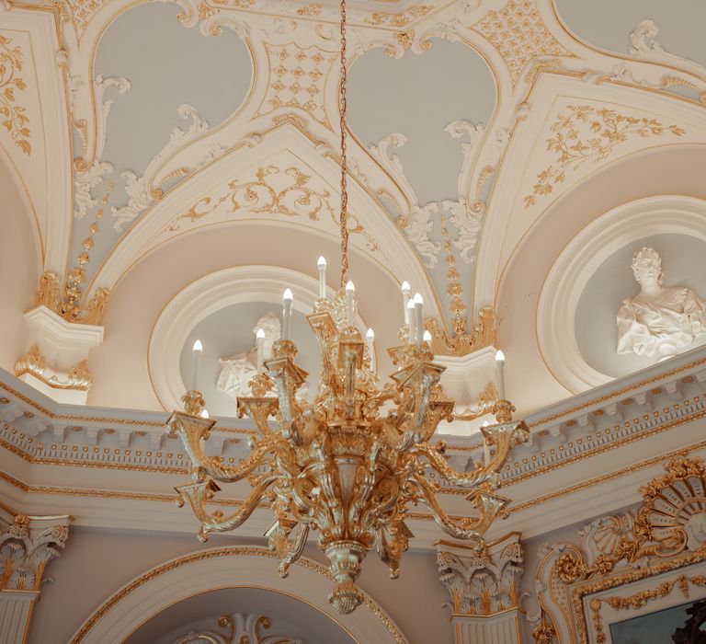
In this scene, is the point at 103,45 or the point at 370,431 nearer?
the point at 370,431

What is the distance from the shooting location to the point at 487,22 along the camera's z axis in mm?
8539

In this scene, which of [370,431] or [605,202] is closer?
[370,431]

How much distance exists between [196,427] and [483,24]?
535 cm

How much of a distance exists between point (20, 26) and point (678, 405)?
6278 millimetres

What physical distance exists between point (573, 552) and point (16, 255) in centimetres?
545

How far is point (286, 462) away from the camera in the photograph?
185 inches

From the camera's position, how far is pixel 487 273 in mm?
9258

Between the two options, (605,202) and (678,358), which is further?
(605,202)

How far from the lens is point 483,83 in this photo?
8.91 meters

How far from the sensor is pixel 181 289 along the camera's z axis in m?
9.28

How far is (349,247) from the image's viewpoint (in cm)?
962

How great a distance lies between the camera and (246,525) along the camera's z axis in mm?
8078

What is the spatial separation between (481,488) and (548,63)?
16.4ft

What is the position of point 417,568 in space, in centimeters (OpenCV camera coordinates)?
(55, 209, 814)

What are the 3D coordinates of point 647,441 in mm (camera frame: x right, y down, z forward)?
(2325, 939, 7547)

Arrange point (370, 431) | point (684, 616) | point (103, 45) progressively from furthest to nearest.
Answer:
1. point (103, 45)
2. point (684, 616)
3. point (370, 431)

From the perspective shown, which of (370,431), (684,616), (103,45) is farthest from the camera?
(103,45)

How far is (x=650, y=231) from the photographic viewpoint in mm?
8680

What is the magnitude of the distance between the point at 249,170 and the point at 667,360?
438 centimetres

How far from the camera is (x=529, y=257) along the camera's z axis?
30.3ft

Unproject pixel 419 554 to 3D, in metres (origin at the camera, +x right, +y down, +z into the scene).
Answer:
(0.57, 1.99, 8.20)

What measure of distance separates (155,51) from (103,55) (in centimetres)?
46
